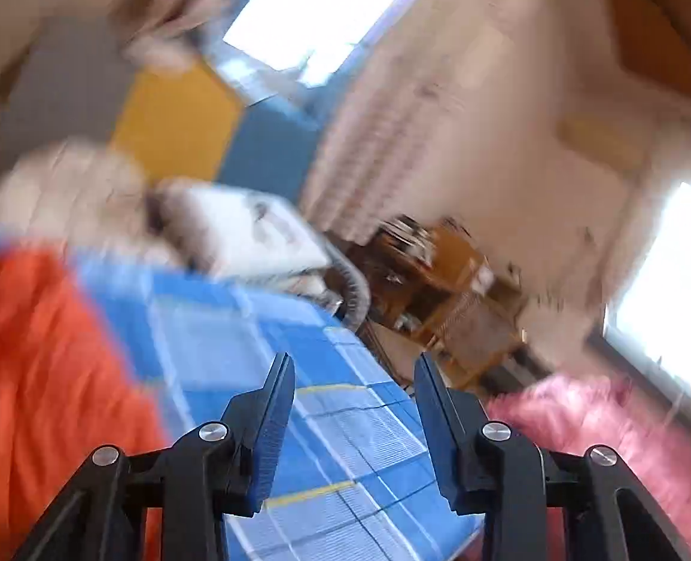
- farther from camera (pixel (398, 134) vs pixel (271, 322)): pixel (398, 134)
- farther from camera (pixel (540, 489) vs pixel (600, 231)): pixel (600, 231)
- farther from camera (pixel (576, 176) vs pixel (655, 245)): pixel (576, 176)
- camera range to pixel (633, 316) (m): 2.06
